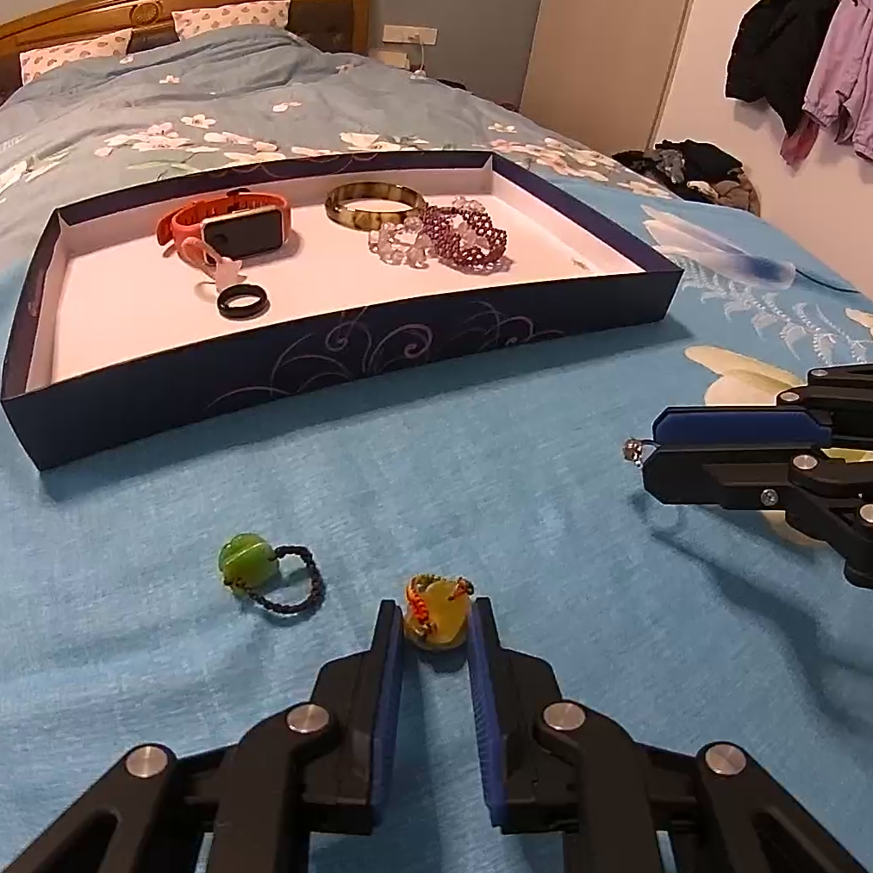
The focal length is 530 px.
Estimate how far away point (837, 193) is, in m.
1.067
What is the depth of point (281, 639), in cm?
12.5
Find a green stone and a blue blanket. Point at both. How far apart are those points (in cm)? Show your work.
Green stone: at (246, 562), depth ≈ 12.6 cm
Blue blanket: at (88, 651), depth ≈ 11.1 cm
Offset across the image ≈ 4.8 cm
Depth offset = 12.6 - 11.1 = 1.5 cm
Total distance = √(offset across the image² + depth offset²) = √(4.8² + 1.5²) = 5.0 cm
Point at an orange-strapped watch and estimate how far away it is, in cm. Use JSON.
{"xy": [232, 223], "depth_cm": 22.3}
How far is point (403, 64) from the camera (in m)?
1.834
